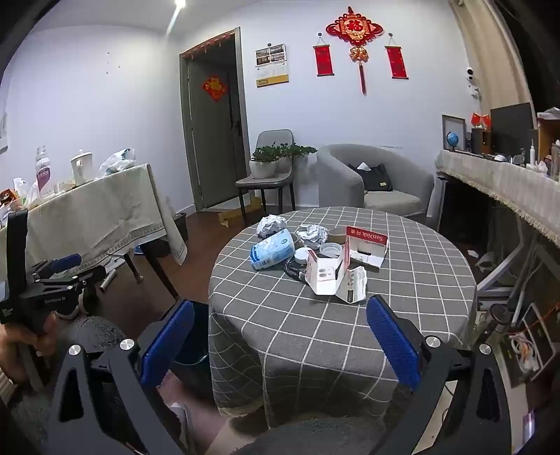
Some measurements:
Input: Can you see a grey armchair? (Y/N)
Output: Y
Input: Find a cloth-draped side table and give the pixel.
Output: (x=102, y=217)
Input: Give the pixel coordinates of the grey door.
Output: (x=213, y=139)
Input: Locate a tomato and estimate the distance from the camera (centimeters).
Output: not in view
